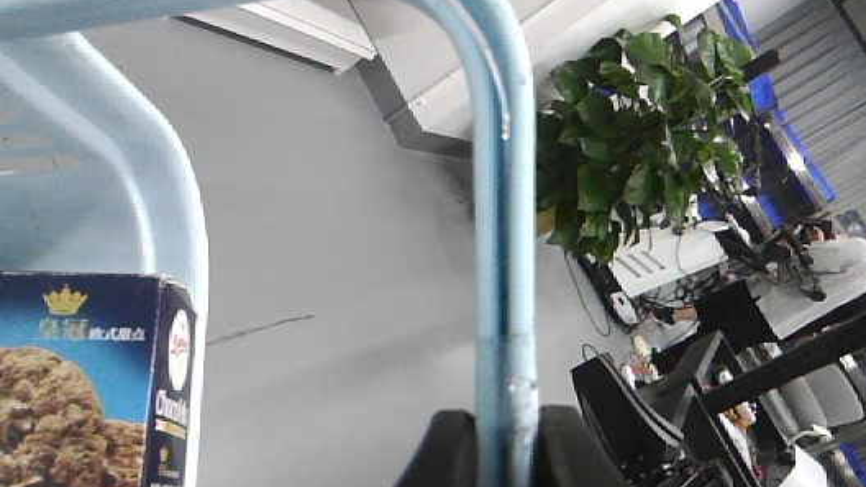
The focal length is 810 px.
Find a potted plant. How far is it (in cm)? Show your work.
Pixel: (647, 130)
Edge pixels: (598, 42), (687, 210)
Size in the image = √((687 − 598)² + (210 − 42)²) = 190 px
Real size ≈ 74.7 cm
Distance from the camera = focal length × real size / size in the image = 810 × 74.7 / 190 = 318.5 cm
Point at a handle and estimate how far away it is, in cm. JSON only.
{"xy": [492, 228], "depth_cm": 11.2}
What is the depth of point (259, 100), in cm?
235.4
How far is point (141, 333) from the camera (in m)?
0.232
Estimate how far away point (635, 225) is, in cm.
336.9
